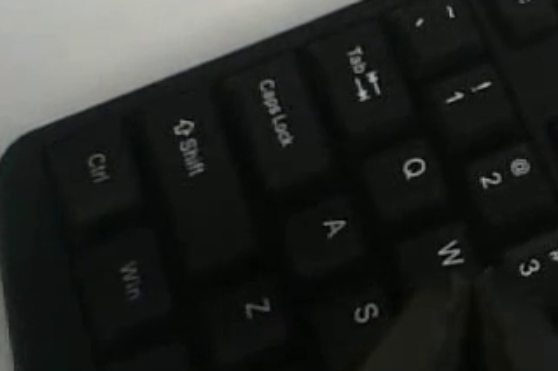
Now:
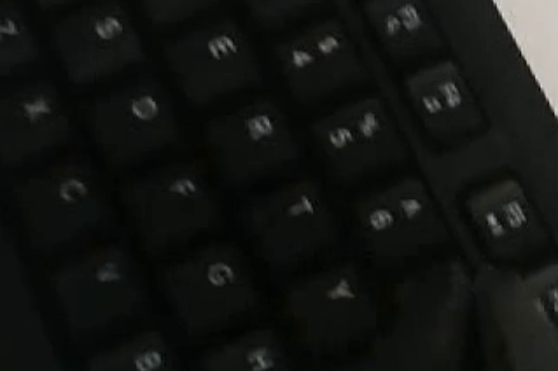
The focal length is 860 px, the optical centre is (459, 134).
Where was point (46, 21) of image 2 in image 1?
[300, 291]
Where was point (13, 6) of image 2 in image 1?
[268, 272]
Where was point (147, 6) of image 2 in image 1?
[406, 280]
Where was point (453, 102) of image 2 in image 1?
out of view
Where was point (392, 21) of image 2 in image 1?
out of view
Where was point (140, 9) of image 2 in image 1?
[397, 283]
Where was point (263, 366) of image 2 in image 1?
out of view
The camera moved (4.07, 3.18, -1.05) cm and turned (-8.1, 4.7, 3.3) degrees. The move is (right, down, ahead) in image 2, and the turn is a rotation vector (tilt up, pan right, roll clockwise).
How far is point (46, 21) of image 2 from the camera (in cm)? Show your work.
Match in image 1: (300, 291)
Lens distortion: small
Corrected for the turn = (300, 291) rotated by (8.1, -4.7, -3.3) degrees = (235, 180)
Parallax in x = 235 − 46 = 189 px
Pixels from centre = 235 − 459 = -224 px
Depth = (focal length × move right − pixels from centre × move ahead) / parallax = (860 × 4.07 − (-224) × (-1.05)) / 189 = (3500.2 − 235.2) / 189 = 3265 / 189 = 17.3 cm
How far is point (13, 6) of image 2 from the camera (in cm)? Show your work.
Match in image 1: (268, 272)
Lens distortion: small
Corrected for the turn = (268, 272) rotated by (8.1, -4.7, -3.3) degrees = (200, 164)
Parallax in x = 200 − 13 = 187 px
Pixels from centre = 200 − 459 = -259 px
Depth = (focal length × move right − pixels from centre × move ahead) / parallax = (860 × 4.07 − (-259) × (-1.05)) / 187 = (3500.2 − 271.95) / 187 = 3228.25 / 187 = 17.3 cm
